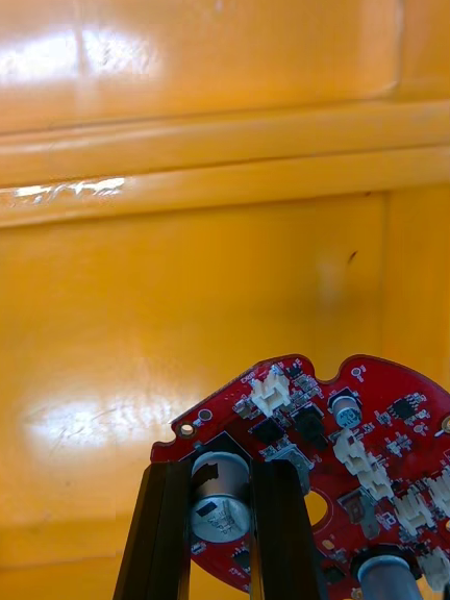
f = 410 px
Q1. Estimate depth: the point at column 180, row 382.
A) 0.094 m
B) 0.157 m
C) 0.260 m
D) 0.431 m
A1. C)

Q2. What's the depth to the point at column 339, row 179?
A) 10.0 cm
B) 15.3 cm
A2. B)

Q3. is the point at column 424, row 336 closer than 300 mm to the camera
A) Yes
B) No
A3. A)

